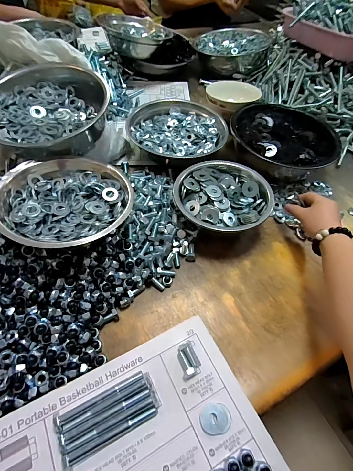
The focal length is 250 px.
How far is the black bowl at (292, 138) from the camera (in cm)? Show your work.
Opposite edges: (229, 123), (338, 158)
Real span ≈ 26.6 cm
Span in the image = √((338 − 229)² + (158 − 123)²) = 114 px
Distance = focal length × real span / span in the image = 250 × 26.6 / 114 = 58.3 cm
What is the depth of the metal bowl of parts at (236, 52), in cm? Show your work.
Opposite edges: (194, 48), (271, 39)
Real span ≈ 25.5 cm
Span in the image = √((271 − 194)² + (48 − 39)²) = 78 px
Distance = focal length × real span / span in the image = 250 × 25.5 / 78 = 81.7 cm
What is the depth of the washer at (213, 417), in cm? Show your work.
Opposite edges: (215, 403), (215, 435)
Real span ≈ 3.9 cm
Span in the image = 435 − 403 = 32 px
Distance = focal length × real span / span in the image = 250 × 3.9 / 32 = 30.5 cm
